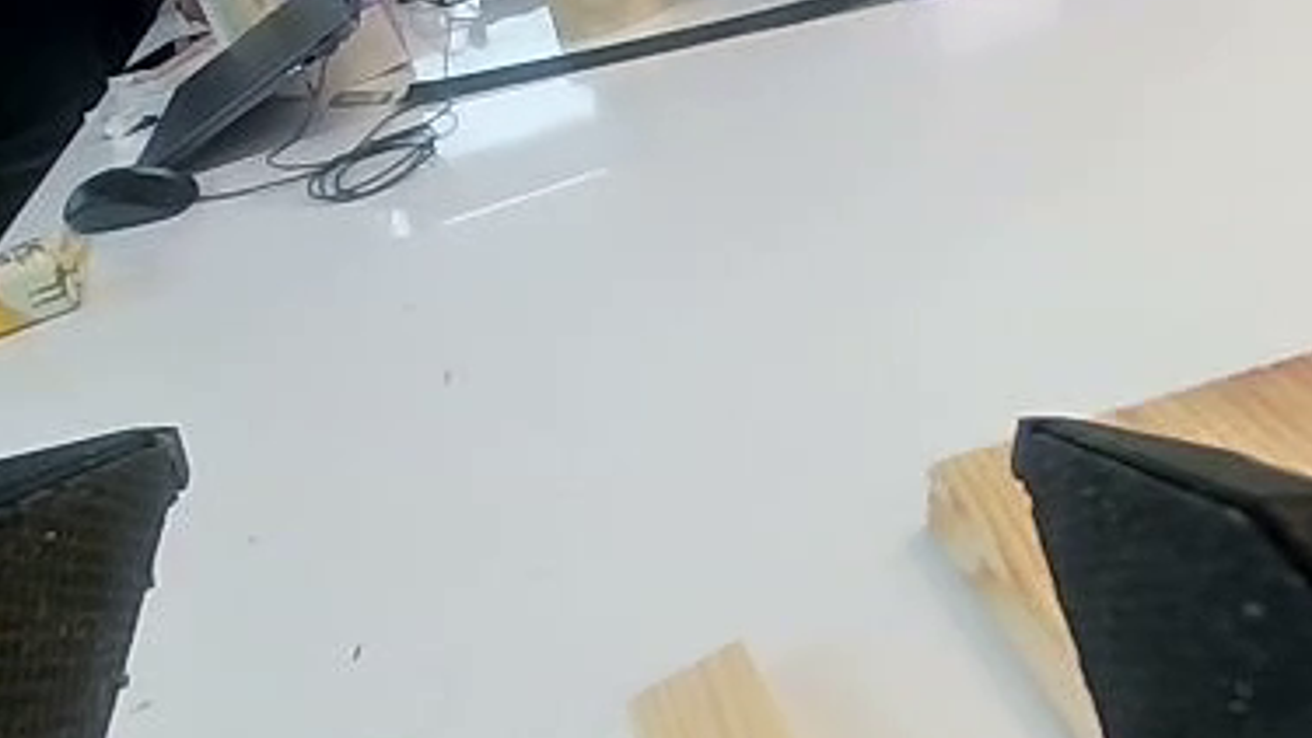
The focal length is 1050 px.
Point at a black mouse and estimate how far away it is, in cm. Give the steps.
Location: (120, 201)
Edges: (66, 206), (198, 187)
Span in the image = sqrt((198 - 66)^2 + (206 - 187)^2) = 133 px
Physical span ≈ 9.9 cm
Depth = focal length * physical span / span in the image = 1050 * 9.9 / 133 = 78.2 cm
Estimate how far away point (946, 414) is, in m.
0.369
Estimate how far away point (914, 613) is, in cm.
30.1
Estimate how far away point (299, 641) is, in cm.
35.6
